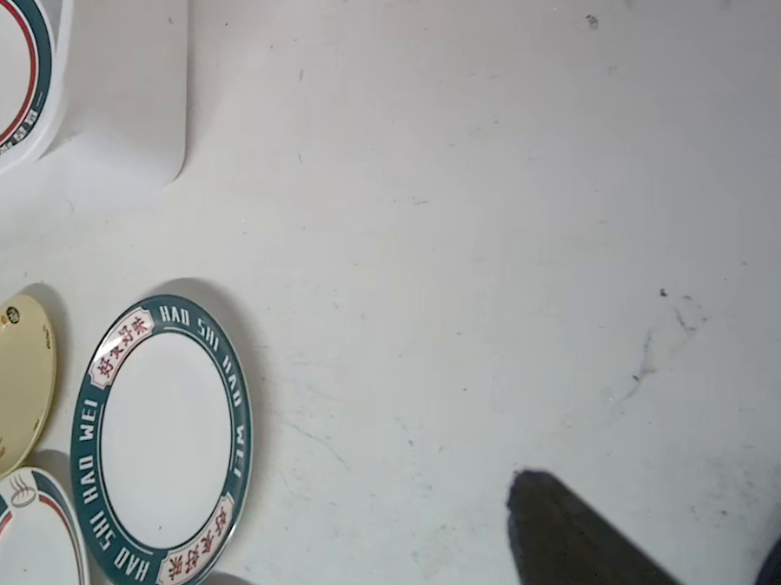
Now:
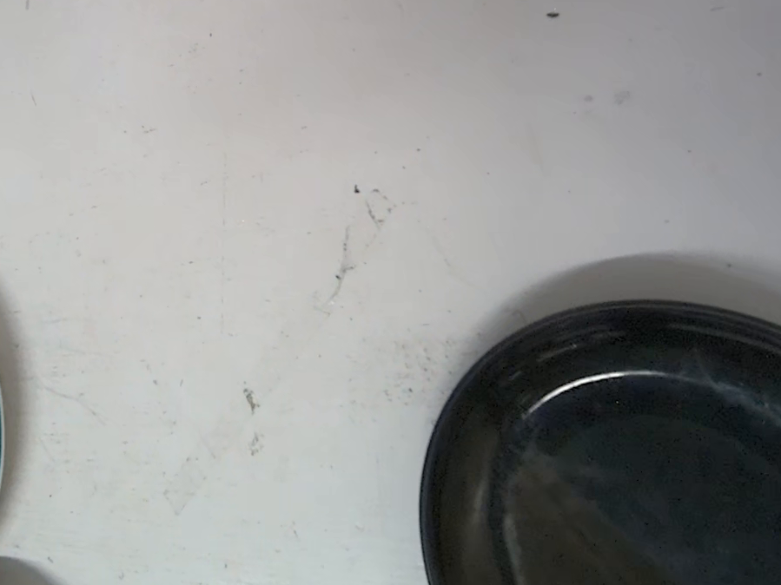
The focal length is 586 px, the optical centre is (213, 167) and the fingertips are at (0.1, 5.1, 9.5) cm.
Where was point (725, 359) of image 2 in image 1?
out of view
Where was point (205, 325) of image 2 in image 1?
[472, 397]
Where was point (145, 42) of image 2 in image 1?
[422, 121]
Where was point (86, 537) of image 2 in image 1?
[322, 578]
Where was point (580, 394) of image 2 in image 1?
out of view
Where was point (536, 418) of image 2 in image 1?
out of view
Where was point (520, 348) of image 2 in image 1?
out of view
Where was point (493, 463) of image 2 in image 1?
out of view
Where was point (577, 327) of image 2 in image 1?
out of view
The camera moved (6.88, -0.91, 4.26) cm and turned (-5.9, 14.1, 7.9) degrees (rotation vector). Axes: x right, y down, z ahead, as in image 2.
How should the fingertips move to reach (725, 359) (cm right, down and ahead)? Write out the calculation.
Match in image 1: out of view, so can't triangulate
Estimated depth ≈ 18.1 cm
Right of the camera ≈ 15.9 cm
Down from the camera ≈ 5.6 cm
Offset = (right, down, depth) - fingertips = (15.9, 5.6, 18.1) - (0.1, 5.1, 9.5) = (15.8, 0.5, 8.6) cm
Between the fingers? no
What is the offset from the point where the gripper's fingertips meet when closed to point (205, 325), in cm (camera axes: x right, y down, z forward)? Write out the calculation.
Match in image 1: (472, 397)
Lens distortion: small
Corrected for the turn = (472, 397) rotated by (5.9, -14.1, -7.9) degrees = (330, 291)
Parallax in x = 330 - 205 = 125 px
Pixels from centre = 330 - 213 = 117 px
Depth = (focal length × move right - pixels from centre × move ahead) / parallax = (586 × 6.88 - 117 × 4.26) / 125 = (4031.68 - 498.42) / 125 = 3533.26 / 125 = 28.3 cm
Right of the camera ≈ -0.4 cm
Down from the camera ≈ 7.1 cm
Offset = (right, down, depth) - fingertips = (-0.4, 7.1, 28.3) - (0.1, 5.1, 9.5) = (-0.5, 2.0, 18.8) cm
Between the fingers? no
